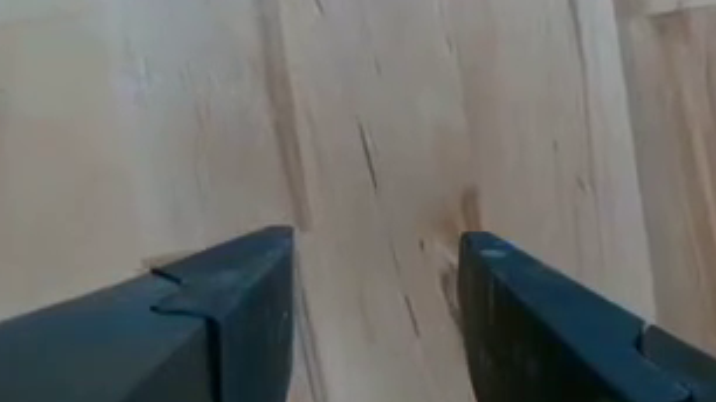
1. Measure the surface at column 649, row 370 to the surface at column 214, row 330, straight line.
Approx. 39 mm.
2. Measure the surface at column 394, row 64 to the surface at column 139, row 328, straight line.
Approx. 140 mm.
3. Measure the surface at column 33, row 89 to the surface at column 501, row 335, straight line.
Approx. 142 mm.
4. Is the surface at column 139, row 328 farther from the camera than the surface at column 33, row 89?
No.
5. For this image, determine the depth of the surface at column 501, row 335.
Approx. 90 mm.
6. what is distance of the surface at column 394, row 64 to the camera
Approx. 197 mm.
7. At what distance from the camera does the surface at column 649, row 370 appear?
Approx. 69 mm.
